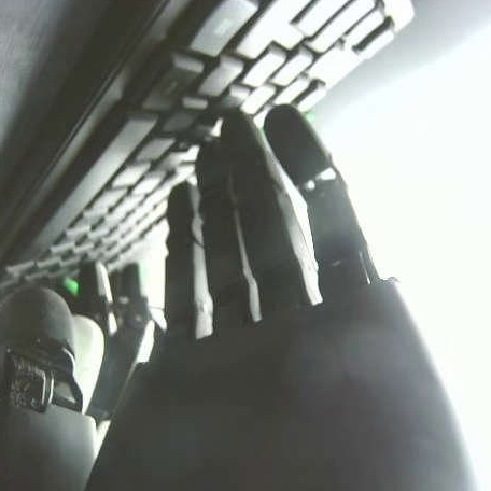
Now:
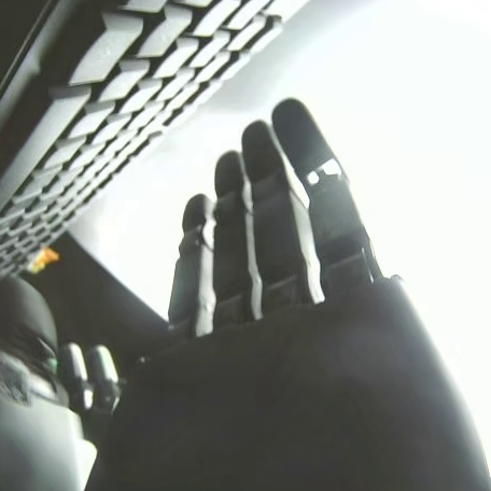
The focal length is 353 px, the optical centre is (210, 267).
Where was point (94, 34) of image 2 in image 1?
[164, 69]
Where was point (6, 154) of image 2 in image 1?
[85, 165]
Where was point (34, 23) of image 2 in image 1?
[123, 56]
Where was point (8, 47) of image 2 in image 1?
[101, 75]
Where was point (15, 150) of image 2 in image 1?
[93, 161]
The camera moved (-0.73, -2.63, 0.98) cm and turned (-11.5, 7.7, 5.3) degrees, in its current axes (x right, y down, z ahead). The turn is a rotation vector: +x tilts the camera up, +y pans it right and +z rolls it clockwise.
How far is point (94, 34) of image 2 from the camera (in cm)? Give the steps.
Match in image 1: (164, 69)
Lens distortion: small
Corrected for the turn = (164, 69) rotated by (11.5, -7.7, -5.3) degrees = (78, -38)
Shift in y = -38 - 34 = -72 px
Pixels from centre = -38 - 267 = -305 px
Depth = (focal length · move down - pixels from centre · move ahead) / shift = (353 · (-2.63) - (-305) · 0.98) / (-72) = (-928.39 - (-298.9)) / (-72) = -629.49 / (-72) = 8.7 cm
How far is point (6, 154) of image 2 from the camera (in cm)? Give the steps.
Match in image 1: (85, 165)
Lens distortion: small
Corrected for the turn = (85, 165) rotated by (11.5, -7.7, -5.3) degrees = (1, 89)
Shift in y = 89 - 154 = -65 px
Pixels from centre = 89 - 267 = -178 px
Depth = (focal length · move down - pixels from centre · move ahead) / shift = (353 · (-2.63) - (-178) · 0.98) / (-65) = (-928.39 - (-174.44)) / (-65) = -753.95 / (-65) = 11.6 cm
